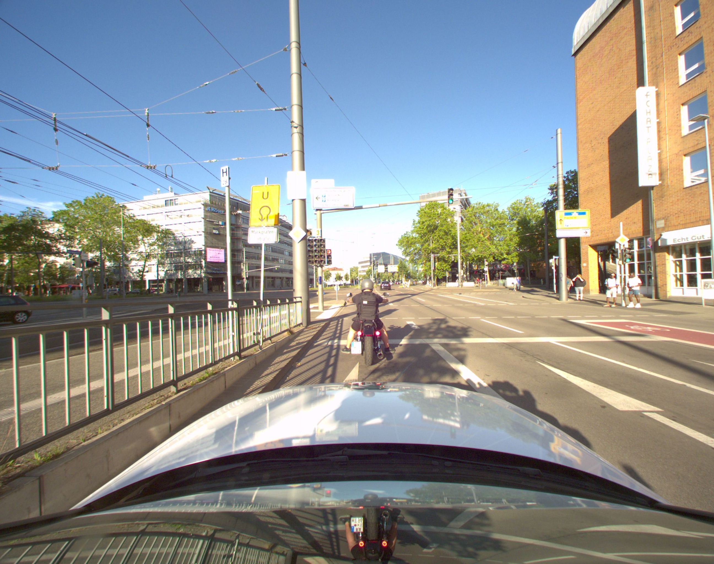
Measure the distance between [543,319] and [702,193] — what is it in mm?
12608

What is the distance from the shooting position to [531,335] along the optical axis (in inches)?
286

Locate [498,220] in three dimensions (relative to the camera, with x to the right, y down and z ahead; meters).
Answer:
(30.45, -13.26, 59.53)

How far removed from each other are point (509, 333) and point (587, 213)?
52.6 feet

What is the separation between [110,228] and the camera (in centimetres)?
5009

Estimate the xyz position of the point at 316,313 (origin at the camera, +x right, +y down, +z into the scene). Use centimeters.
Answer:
(-218, 157, 1281)

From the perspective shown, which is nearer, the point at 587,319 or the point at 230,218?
the point at 230,218

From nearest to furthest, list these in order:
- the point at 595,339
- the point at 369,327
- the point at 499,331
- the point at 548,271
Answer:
the point at 369,327, the point at 595,339, the point at 499,331, the point at 548,271

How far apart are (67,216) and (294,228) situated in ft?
219

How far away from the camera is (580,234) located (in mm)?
17842

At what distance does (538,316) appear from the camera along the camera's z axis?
36.1 ft

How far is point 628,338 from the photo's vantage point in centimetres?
680

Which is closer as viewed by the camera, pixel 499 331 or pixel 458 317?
pixel 499 331

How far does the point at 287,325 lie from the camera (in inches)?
275

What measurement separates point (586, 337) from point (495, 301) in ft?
42.1

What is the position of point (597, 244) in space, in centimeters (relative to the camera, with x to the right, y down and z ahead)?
(1833, -278, 2077)

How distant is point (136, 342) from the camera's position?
236cm

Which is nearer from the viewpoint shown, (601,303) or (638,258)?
(601,303)

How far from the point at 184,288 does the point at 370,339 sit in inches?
2729

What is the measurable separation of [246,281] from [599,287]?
70.2 m

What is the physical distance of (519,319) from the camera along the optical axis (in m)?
10.2

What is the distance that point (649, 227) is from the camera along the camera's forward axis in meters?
16.4

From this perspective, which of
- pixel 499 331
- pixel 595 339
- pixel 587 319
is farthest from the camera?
pixel 587 319
